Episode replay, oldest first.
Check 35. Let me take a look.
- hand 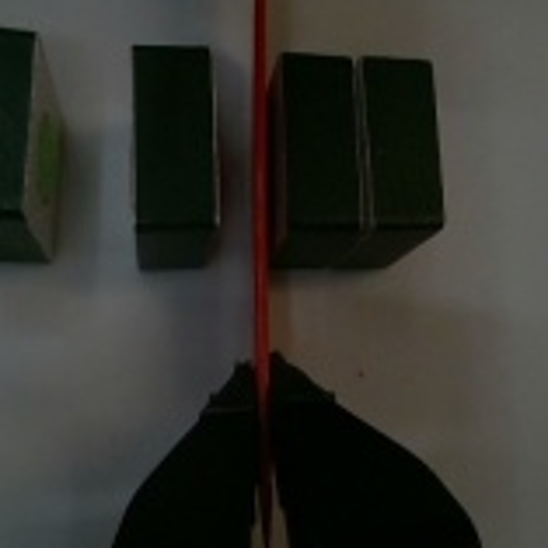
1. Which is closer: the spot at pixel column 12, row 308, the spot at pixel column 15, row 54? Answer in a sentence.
The spot at pixel column 15, row 54 is closer to the camera.
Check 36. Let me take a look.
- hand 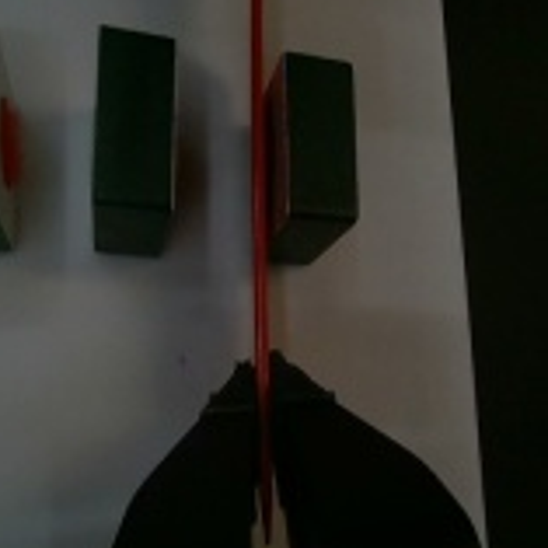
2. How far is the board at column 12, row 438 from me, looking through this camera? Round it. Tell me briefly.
Close to 13 centimetres.
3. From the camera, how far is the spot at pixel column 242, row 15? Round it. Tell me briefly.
Around 16 centimetres.
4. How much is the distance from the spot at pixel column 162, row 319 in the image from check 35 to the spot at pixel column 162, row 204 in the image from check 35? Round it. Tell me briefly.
Best guess: 3 centimetres.
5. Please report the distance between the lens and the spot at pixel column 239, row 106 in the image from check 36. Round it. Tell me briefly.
About 16 centimetres from the camera.
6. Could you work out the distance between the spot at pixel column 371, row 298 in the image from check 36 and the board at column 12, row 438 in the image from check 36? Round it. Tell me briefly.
Roughly 10 centimetres in a straight line.
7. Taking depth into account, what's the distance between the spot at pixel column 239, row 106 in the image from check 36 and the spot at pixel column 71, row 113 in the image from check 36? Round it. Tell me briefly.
Around 5 centimetres.
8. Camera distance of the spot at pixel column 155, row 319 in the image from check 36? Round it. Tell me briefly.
About 14 centimetres.
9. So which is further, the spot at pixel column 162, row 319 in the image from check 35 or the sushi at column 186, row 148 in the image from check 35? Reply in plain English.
Looks like the spot at pixel column 162, row 319 in the image from check 35.
